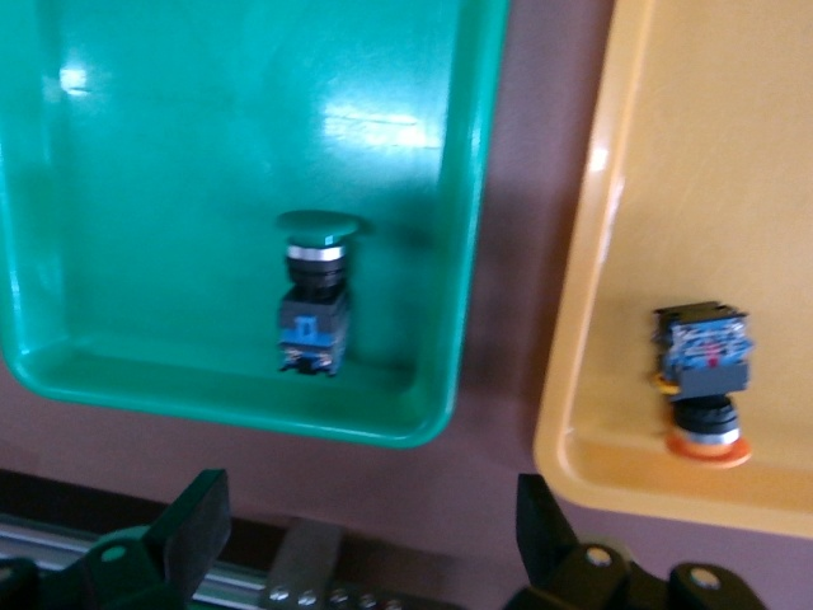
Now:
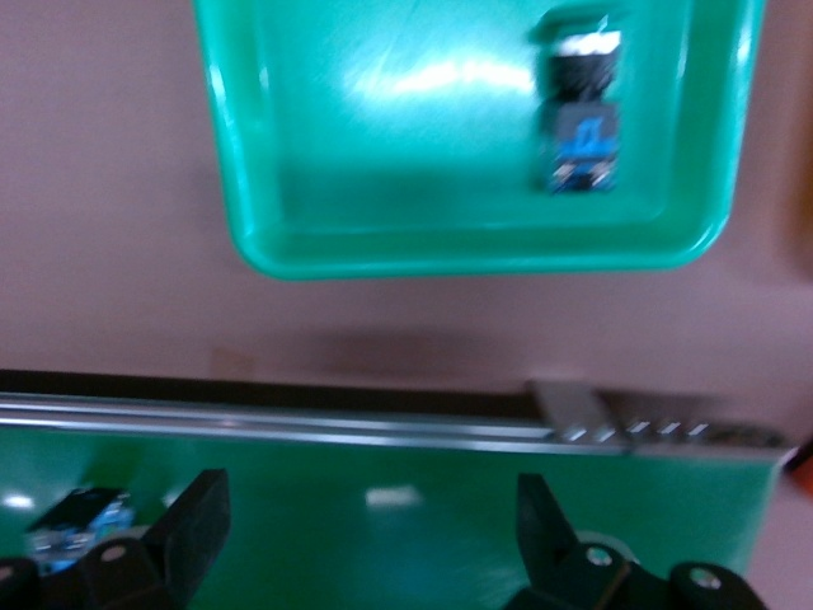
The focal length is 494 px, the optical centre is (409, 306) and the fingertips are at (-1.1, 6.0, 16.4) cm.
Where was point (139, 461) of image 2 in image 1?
out of view
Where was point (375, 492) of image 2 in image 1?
out of view
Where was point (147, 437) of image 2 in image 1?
out of view
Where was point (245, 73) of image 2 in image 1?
[34, 206]
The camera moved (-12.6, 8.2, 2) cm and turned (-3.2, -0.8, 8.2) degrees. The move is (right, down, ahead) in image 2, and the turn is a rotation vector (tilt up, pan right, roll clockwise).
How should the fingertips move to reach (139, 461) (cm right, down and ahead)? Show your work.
Match in image 1: out of view, so can't triangulate
Depth ≈ 25.3 cm
Right of the camera ≈ -14.0 cm
Down from the camera ≈ 8.0 cm
From the fingertips = (right, down, depth) - fingertips = (-14.0, 8.0, 25.3) - (-1.1, 6.0, 16.4) = (-12.9, 2.0, 8.9) cm
Would the fingertips close on that exact spot? no
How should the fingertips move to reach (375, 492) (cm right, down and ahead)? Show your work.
Match in image 1: out of view, so can't triangulate
Depth ≈ 25.2 cm
Right of the camera = (x - centre x) · depth / focal length = (375 - 409) · 25.2 / 494 = -1.7 cm
Down from the camera = (y - centre y) · depth / focal length = (492 - 306) · 25.2 / 494 = 9.5 cm
From the fingertips = (right, down, depth) - fingertips = (-1.7, 9.5, 25.2) - (-1.1, 6.0, 16.4) = (-0.6, 3.5, 8.8) cm
Would the fingertips close on that exact spot? no
